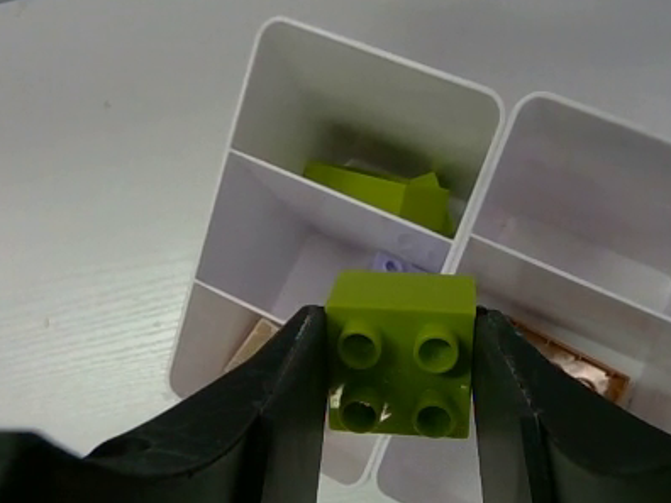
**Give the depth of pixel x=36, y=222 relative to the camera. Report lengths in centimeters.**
40.0

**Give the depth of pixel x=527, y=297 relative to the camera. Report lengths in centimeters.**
28.0

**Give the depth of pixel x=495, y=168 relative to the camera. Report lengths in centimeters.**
21.4

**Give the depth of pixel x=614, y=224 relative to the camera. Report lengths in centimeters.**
28.0

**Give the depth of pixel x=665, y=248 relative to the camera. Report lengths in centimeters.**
27.7

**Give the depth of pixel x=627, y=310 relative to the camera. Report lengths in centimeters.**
21.8

